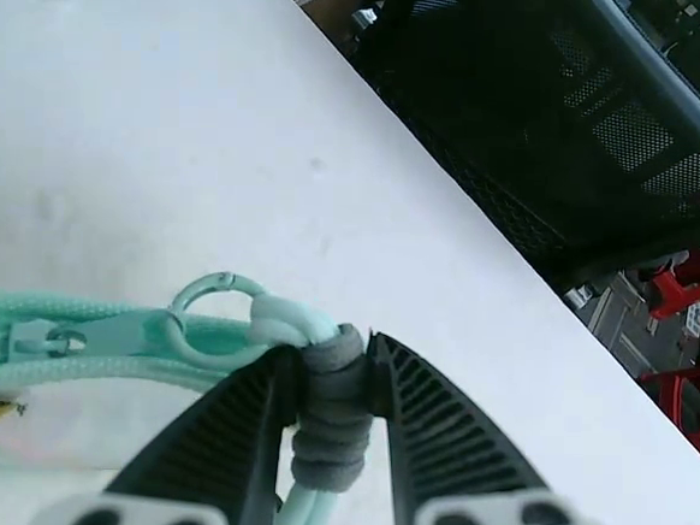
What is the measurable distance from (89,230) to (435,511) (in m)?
0.310

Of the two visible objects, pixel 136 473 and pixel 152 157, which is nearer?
pixel 136 473

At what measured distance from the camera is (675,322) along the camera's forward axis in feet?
6.802

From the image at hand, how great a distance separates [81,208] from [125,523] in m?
0.299

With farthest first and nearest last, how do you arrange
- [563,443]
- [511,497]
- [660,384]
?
[660,384]
[563,443]
[511,497]

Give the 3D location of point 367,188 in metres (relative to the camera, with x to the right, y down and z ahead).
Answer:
(0.015, -0.063, 0.459)

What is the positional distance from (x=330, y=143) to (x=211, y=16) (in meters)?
0.141

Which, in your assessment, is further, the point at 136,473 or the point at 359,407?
the point at 359,407

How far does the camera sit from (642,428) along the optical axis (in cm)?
52.1

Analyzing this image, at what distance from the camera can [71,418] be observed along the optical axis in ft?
0.940

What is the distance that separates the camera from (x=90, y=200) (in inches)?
13.37

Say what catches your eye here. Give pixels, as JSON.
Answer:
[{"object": "grey cord wrap", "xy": [330, 425]}]

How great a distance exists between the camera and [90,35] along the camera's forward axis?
15.36 inches

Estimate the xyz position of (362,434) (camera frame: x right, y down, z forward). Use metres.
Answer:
(0.003, 0.042, 0.134)

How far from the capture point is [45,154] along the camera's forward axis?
338 millimetres

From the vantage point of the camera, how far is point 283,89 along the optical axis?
1.503 ft

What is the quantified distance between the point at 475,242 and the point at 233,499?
0.444 meters

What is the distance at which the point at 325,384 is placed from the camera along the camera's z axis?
12.9cm
